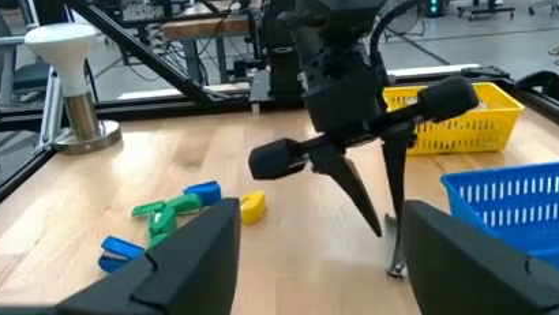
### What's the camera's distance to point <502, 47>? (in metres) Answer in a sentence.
Point <502, 47> appears at a camera distance of 3.394 m.

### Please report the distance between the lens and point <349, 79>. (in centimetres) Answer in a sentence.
From the lens, point <349, 79> is about 31.7 cm away.

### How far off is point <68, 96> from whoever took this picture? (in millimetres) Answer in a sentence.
From the viewpoint of this photo, point <68, 96> is 627 mm away.

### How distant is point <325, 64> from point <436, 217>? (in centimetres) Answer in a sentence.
Going straight from point <436, 217> to point <325, 64> covers 25.8 cm.

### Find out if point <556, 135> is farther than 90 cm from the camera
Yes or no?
No

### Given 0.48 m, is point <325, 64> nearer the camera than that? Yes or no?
Yes

